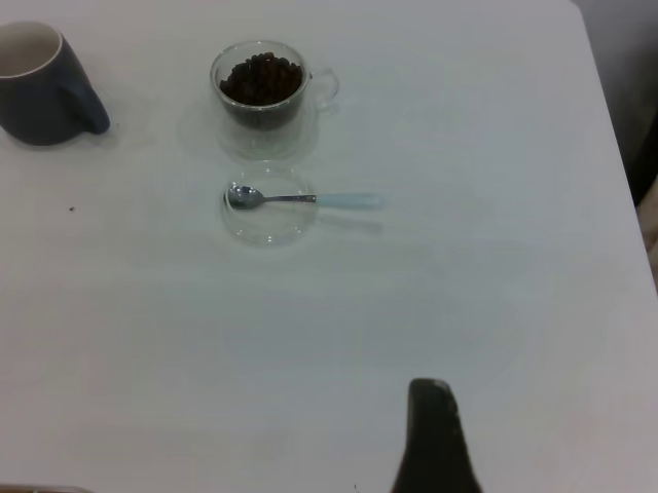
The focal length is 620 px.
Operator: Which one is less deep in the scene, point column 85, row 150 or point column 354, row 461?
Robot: point column 354, row 461
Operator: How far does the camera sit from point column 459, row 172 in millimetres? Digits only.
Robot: 596
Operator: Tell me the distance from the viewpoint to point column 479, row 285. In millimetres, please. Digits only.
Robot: 531
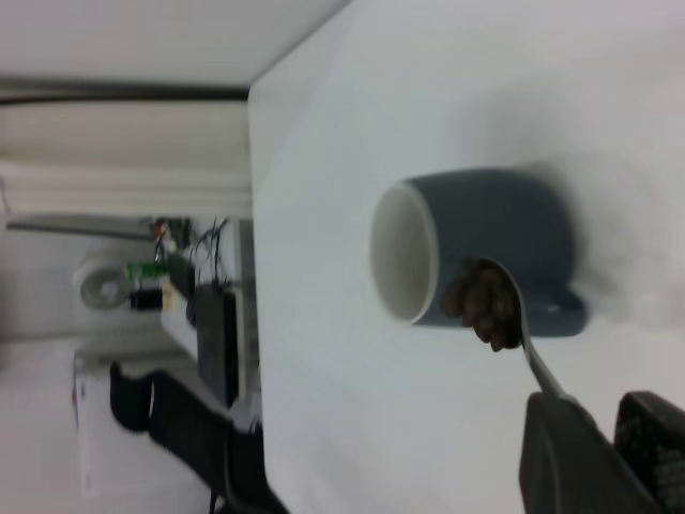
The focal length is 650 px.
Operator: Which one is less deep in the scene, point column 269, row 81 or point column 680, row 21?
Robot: point column 680, row 21
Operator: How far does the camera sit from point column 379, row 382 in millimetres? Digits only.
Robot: 595
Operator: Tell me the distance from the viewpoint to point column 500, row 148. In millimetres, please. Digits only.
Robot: 410
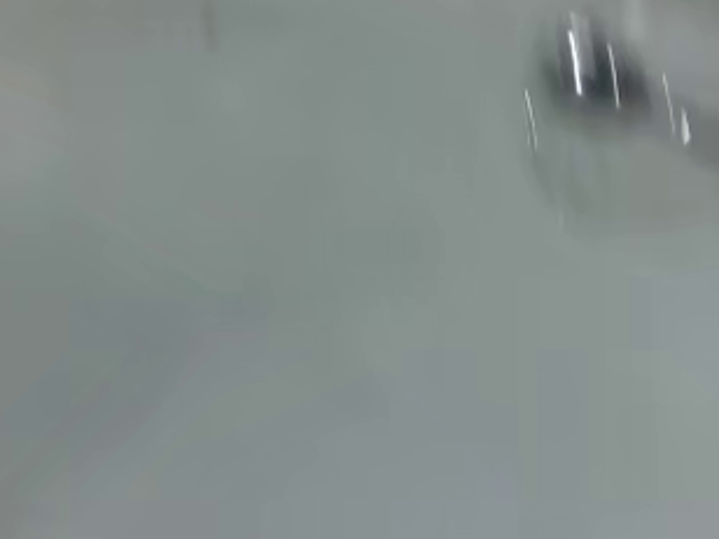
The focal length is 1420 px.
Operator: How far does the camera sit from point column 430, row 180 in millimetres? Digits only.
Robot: 488
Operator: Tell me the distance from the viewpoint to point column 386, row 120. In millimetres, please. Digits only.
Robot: 494
